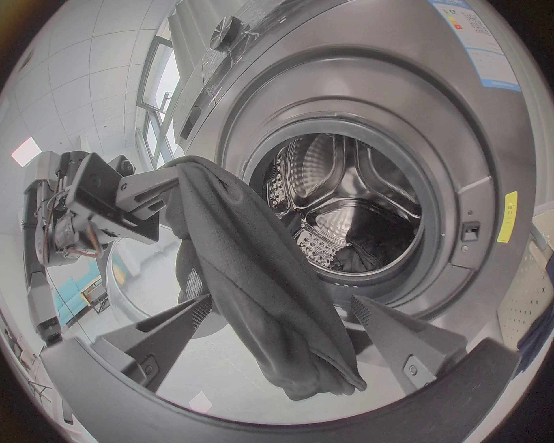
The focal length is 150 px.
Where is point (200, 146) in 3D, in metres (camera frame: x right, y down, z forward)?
(-0.158, -0.155, 0.269)

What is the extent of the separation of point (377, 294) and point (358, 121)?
0.26 metres

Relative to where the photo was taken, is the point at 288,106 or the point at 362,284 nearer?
the point at 288,106

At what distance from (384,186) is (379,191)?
0.071 ft

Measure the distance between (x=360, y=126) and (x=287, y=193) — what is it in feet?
1.53

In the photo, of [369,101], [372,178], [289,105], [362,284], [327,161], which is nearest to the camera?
[369,101]

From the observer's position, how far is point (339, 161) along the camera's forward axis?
39.2 cm

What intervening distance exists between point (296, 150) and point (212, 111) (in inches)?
13.35

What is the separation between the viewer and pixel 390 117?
0.315 ft

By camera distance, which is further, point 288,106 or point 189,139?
point 189,139

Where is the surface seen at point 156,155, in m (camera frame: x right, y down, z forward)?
(-2.385, -1.298, 2.329)

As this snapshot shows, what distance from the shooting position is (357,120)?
11.3 cm

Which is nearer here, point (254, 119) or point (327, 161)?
point (254, 119)

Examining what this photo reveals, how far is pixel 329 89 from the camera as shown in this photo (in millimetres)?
115

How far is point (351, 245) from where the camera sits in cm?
40.8

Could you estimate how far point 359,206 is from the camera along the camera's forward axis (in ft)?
1.40

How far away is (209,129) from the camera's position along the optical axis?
22.9 cm

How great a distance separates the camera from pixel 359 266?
1.137ft

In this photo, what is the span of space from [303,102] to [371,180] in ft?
1.04

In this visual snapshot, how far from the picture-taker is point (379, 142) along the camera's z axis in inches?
4.36

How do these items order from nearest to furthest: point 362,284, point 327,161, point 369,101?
1. point 369,101
2. point 362,284
3. point 327,161

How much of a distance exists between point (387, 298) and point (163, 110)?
2.99 m

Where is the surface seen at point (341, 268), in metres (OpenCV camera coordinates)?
(0.187, 0.138, 0.405)
